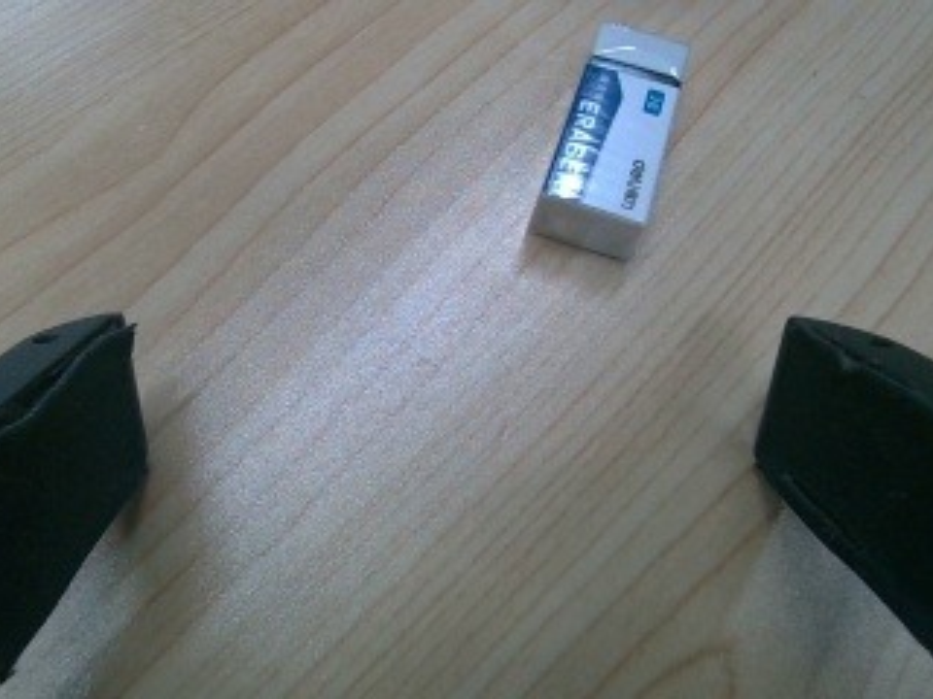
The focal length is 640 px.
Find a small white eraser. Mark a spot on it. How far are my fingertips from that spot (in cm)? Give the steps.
Where the fingertips would meet: pixel (467, 361), depth ≈ 11.2 cm
Small white eraser: pixel (599, 193), depth ≈ 10.1 cm
Forward = object depth - fingertip depth = 10.1 - 11.2 = -1.1 cm
Right of the fingertips ≈ 2.0 cm
Down from the fingertips ≈ -2.7 cm
Distance = sqrt(forward^2 + right^2 + down^2) = sqrt((-1.1)^2 + 2.0^2 + (-2.7)^2) = 3.5 cm
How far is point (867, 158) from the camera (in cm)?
12.0
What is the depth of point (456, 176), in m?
0.12
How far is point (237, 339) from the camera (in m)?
0.10
